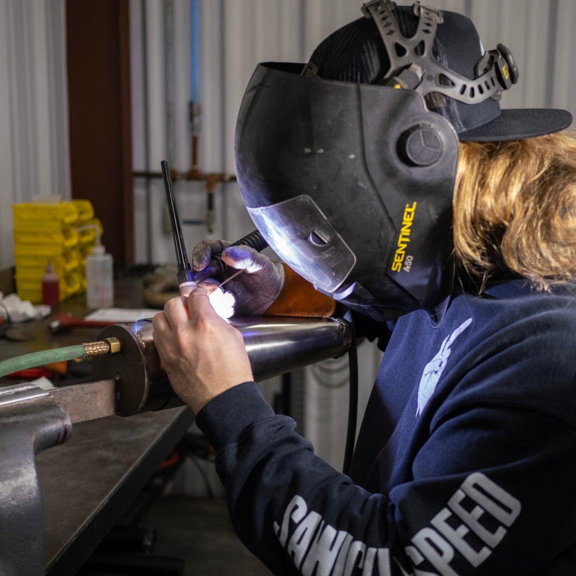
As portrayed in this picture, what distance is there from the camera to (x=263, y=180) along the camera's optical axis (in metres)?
0.73

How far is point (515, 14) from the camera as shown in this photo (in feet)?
8.43

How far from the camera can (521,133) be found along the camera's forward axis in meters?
0.72

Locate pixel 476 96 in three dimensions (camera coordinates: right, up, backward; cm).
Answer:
(22, 22, -71)

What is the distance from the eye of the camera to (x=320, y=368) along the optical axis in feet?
9.43

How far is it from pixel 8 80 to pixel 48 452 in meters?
1.84

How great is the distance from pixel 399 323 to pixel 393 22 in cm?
52

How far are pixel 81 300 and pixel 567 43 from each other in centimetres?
226

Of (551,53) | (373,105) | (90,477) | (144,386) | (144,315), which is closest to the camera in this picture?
(373,105)

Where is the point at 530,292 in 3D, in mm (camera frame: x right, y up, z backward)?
(280, -5, -702)

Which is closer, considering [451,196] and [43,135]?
[451,196]

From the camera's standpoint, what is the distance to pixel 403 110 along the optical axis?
68 centimetres

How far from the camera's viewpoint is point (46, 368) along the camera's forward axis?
151cm

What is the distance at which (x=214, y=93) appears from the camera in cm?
278

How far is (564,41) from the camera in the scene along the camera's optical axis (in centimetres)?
256

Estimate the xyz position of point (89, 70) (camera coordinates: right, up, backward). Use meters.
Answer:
(-0.94, 1.03, -2.88)

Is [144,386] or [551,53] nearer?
[144,386]

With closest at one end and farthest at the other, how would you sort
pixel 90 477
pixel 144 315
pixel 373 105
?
pixel 373 105
pixel 90 477
pixel 144 315

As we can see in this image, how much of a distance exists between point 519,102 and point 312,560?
2.48 metres

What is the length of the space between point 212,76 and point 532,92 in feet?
4.64

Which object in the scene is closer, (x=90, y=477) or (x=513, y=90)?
(x=90, y=477)

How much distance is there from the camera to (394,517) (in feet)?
2.14

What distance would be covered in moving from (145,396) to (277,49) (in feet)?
7.42
